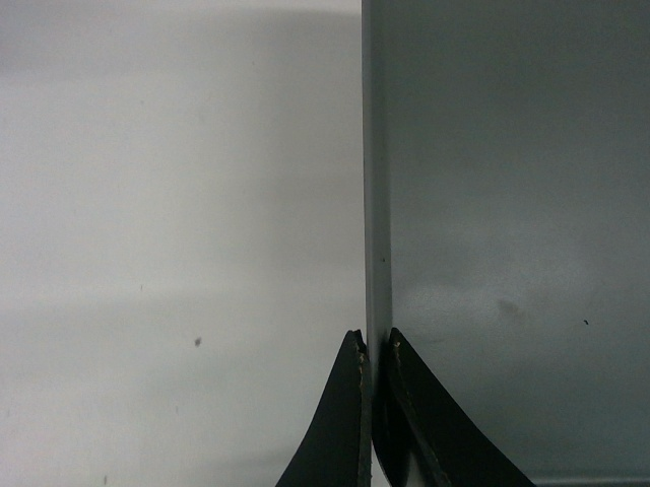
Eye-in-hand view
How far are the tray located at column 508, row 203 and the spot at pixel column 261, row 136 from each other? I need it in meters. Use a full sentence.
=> The tray located at column 508, row 203 and the spot at pixel column 261, row 136 sit about 0.150 metres from each other.
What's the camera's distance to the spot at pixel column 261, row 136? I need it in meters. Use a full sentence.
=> The spot at pixel column 261, row 136 sits 0.227 metres from the camera.
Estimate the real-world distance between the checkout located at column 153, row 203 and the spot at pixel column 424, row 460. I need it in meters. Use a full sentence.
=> distance from the checkout located at column 153, row 203 to the spot at pixel column 424, row 460 is roughly 0.192 metres
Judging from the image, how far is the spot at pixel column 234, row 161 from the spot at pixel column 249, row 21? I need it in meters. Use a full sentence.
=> The Euclidean distance from the spot at pixel column 234, row 161 to the spot at pixel column 249, row 21 measures 0.091 metres.
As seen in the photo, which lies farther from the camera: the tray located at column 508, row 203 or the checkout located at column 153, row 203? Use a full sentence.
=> Between the tray located at column 508, row 203 and the checkout located at column 153, row 203, the one lying at greater depth is the checkout.
